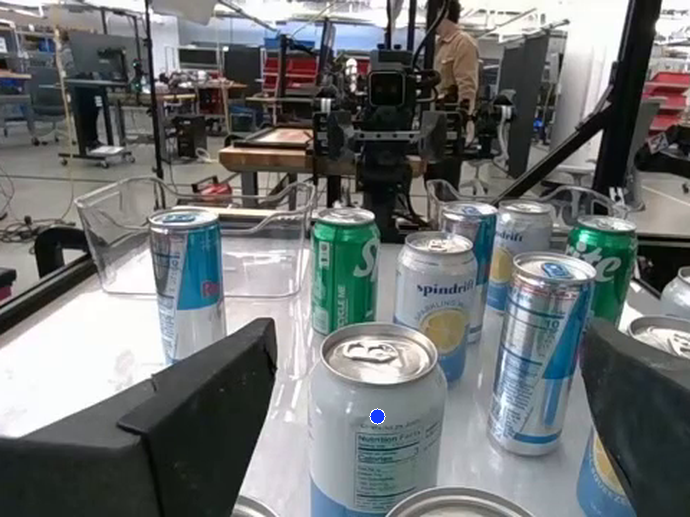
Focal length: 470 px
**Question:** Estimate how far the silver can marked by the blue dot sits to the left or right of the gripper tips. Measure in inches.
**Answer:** Close to 0.6in to the left.

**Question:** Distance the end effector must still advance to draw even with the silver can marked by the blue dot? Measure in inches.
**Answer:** Around 2.7in to go.

